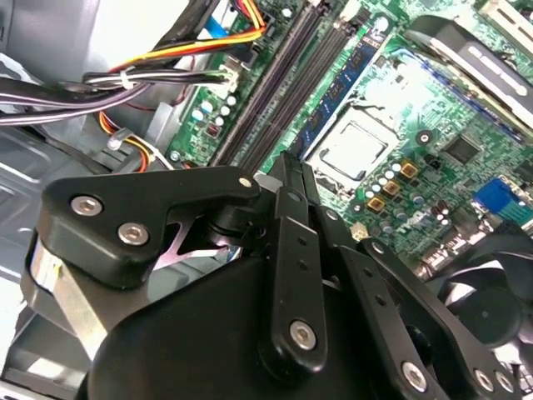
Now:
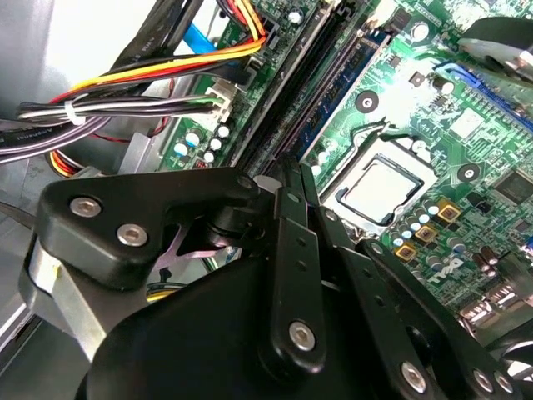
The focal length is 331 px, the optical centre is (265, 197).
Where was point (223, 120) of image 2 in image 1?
[232, 91]
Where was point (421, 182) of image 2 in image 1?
[386, 145]
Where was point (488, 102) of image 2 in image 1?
[435, 80]
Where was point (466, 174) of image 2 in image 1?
[422, 139]
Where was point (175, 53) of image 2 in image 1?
[198, 38]
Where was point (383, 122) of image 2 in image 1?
[355, 95]
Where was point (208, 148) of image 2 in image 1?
[219, 115]
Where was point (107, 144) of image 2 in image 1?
[137, 113]
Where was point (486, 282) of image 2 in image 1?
[443, 232]
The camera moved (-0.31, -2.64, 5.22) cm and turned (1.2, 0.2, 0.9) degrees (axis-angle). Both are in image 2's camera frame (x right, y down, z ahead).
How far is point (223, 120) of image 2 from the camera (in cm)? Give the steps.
In image 1: (232, 91)
Lens distortion: small
Corrected for the turn = (232, 91) rotated by (-1.2, -0.2, -0.9) degrees = (229, 99)
Disparity in y = 99 - 120 = -21 px
Pixels from centre = 99 - 197 = -98 px
Depth = (focal length * move down - pixels from centre * move ahead) / disparity = (331 * (-2.64) - (-98) * 5.22) / (-21) = (-873.84 - (-511.56)) / (-21) = -362.28 / (-21) = 17.3 cm
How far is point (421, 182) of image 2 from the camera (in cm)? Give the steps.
In image 1: (386, 145)
Lens distortion: small
Corrected for the turn = (386, 145) rotated by (-1.2, -0.2, -0.9) degrees = (384, 150)
Disparity in x = 384 - 421 = -37 px
Pixels from centre = 384 - 265 = 119 px
Depth = (focal length * move right - pixels from centre * move ahead) / disparity = (331 * (-0.31) - 119 * 5.22) / (-37) = (-102.61 - 621.18) / (-37) = -723.79 / (-37) = 19.6 cm
